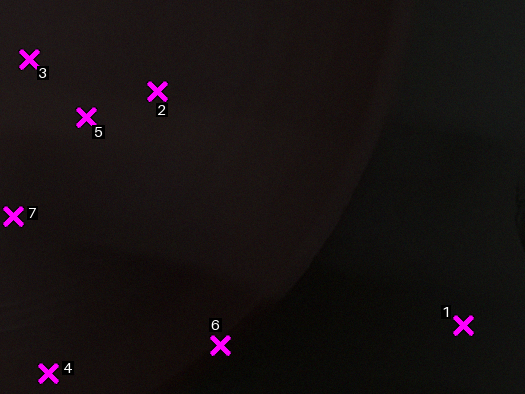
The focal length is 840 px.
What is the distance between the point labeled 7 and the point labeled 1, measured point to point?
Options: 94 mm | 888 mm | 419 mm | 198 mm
94 mm

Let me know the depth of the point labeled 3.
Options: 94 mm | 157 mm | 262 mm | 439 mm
157 mm

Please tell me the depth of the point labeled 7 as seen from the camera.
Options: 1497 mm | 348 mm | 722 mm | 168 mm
168 mm

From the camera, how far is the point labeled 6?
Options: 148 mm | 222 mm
148 mm

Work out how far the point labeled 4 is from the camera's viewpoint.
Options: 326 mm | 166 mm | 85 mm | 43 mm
166 mm

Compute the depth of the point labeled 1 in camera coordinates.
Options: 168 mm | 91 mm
168 mm

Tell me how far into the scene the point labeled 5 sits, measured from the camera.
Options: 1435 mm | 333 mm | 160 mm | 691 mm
160 mm

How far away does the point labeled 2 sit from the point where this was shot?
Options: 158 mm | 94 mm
158 mm

